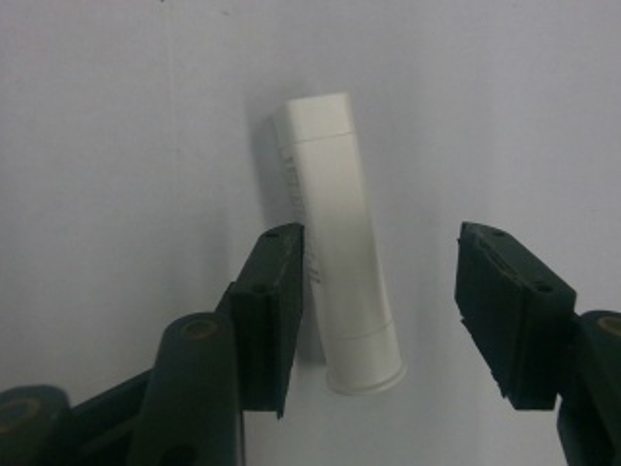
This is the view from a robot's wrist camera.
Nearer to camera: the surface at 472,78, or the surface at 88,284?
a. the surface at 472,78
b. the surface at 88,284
b
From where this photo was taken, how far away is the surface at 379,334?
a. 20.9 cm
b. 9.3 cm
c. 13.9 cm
c
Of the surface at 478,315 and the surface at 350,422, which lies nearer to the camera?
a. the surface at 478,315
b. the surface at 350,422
a
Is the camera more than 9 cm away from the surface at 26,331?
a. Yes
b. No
a
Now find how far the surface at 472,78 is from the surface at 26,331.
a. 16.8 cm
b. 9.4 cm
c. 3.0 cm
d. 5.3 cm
a
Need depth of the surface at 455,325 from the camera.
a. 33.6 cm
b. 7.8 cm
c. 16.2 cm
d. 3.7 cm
c
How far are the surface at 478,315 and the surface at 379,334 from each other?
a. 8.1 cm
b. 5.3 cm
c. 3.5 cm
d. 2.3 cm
b
